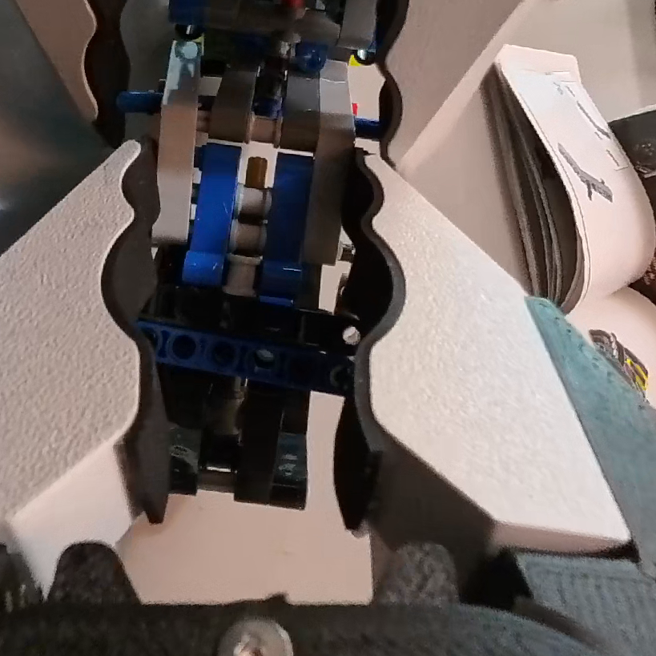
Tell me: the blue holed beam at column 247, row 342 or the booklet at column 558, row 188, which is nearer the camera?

The blue holed beam is nearer.

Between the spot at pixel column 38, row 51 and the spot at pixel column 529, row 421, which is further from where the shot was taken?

Looks like the spot at pixel column 38, row 51.

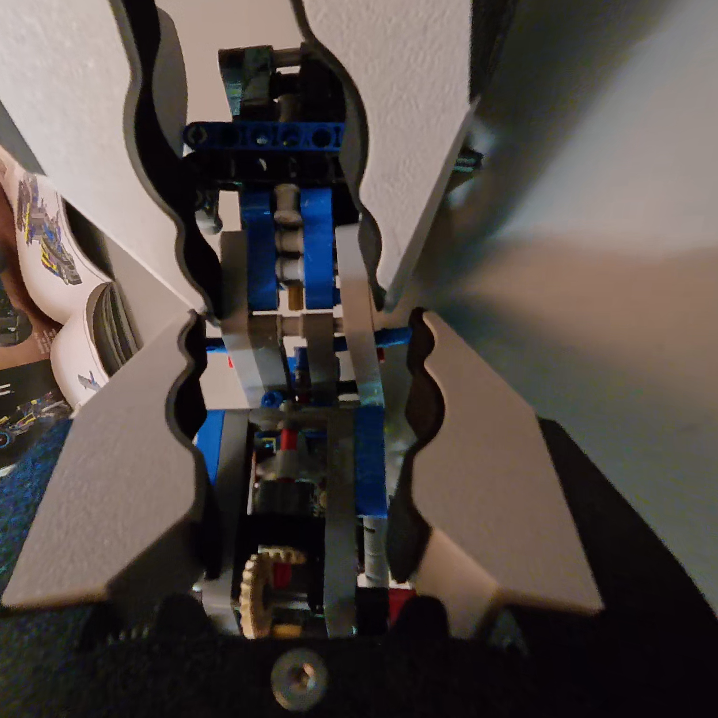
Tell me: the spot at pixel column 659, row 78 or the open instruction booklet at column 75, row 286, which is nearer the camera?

The spot at pixel column 659, row 78 is nearer.

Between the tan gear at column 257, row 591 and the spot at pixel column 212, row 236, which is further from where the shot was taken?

Looks like the spot at pixel column 212, row 236.

